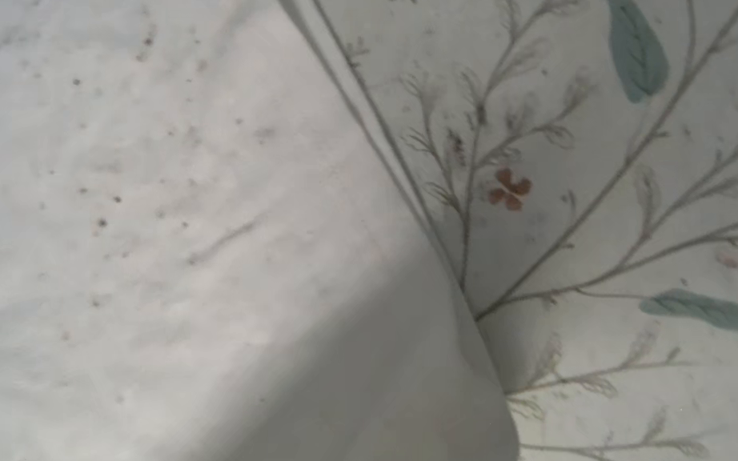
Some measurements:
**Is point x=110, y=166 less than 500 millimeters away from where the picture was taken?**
yep

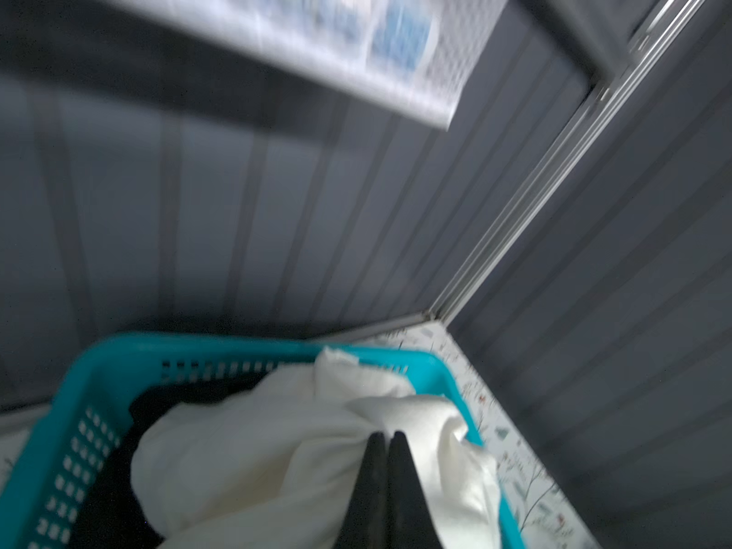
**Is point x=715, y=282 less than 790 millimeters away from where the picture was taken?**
yep

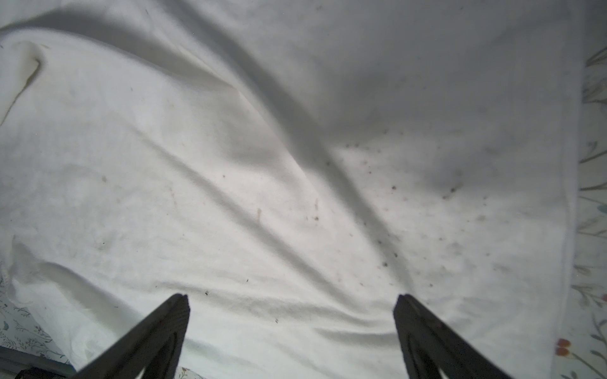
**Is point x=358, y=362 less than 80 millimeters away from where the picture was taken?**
nope

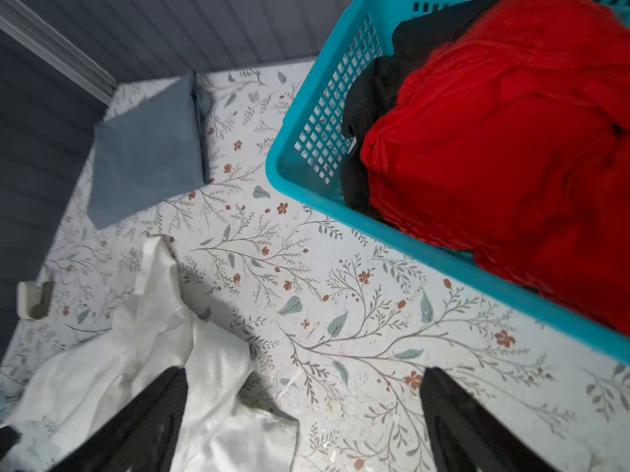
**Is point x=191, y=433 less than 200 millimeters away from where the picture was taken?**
nope

